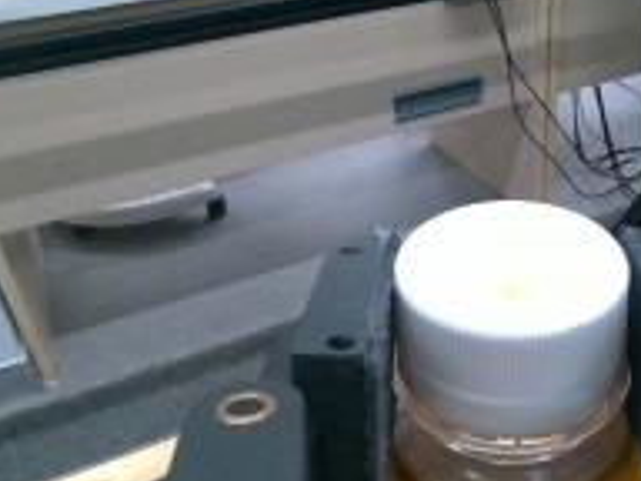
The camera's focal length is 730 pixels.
1. Guess how far the cap at x=509, y=298 is from the lens. In meters, please.
0.08 m
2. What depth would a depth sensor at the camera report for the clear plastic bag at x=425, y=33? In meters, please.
clear plastic bag not visible
